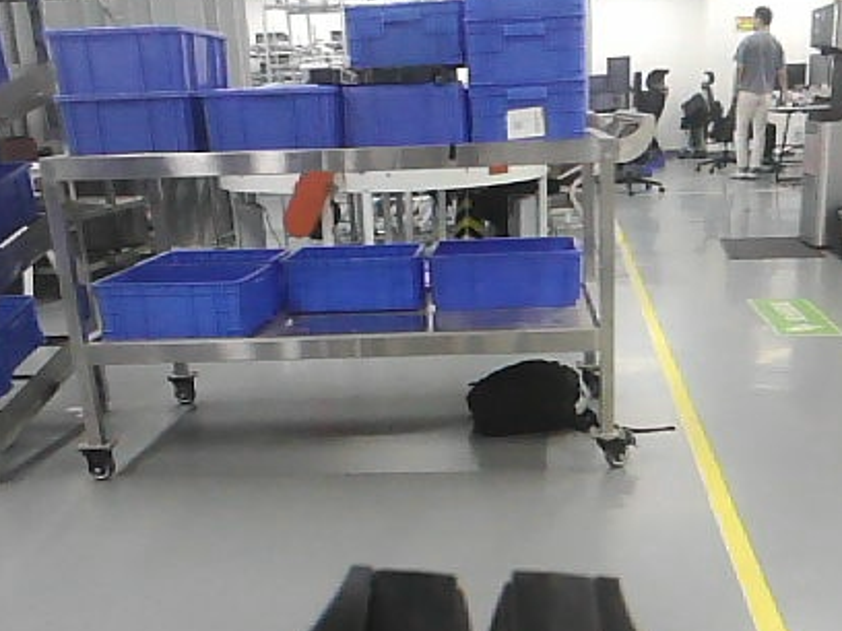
In this image, the depth of the blue crate at (x=100, y=60) is roughly 2.5 meters.
The estimate for the length of the blue crate at (x=100, y=60) is 0.4 meters.
The steel shelf rack at (x=537, y=330) has a depth from the camera of 2.6 meters.
